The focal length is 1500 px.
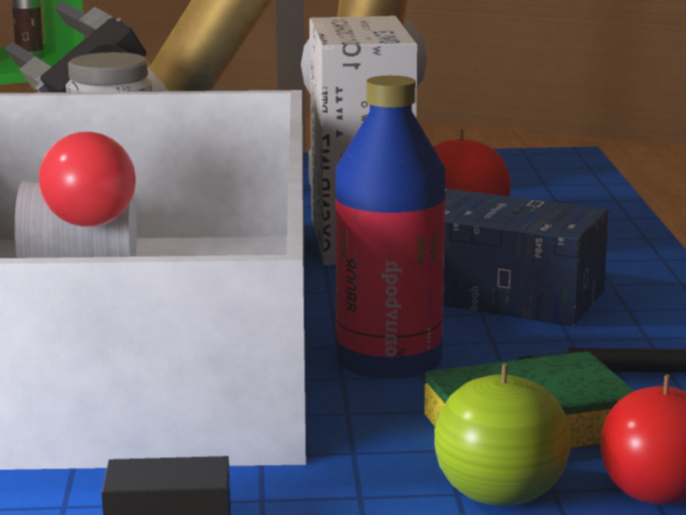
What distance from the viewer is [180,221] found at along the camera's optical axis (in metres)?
1.191

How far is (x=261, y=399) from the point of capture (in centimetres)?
81.6

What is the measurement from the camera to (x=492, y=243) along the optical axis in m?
1.027

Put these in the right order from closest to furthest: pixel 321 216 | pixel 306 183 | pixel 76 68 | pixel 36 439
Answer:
pixel 36 439
pixel 321 216
pixel 76 68
pixel 306 183

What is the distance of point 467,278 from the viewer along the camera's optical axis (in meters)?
1.043

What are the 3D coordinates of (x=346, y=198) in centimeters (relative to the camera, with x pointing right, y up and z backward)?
(0.2, 3.6, -91.5)

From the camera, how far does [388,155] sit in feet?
2.956

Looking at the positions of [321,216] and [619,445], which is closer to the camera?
[619,445]

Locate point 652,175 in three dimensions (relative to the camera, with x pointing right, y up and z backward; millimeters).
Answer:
(804, 213, -3884)

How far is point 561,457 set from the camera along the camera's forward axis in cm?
76.3

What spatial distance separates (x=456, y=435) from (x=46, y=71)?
0.835m

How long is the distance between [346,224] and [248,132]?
271mm

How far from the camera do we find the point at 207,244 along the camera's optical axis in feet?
3.871

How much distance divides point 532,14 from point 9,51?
2858mm

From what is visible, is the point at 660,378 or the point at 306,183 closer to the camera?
the point at 660,378

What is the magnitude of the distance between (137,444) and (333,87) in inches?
14.56

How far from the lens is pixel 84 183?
101.1 centimetres
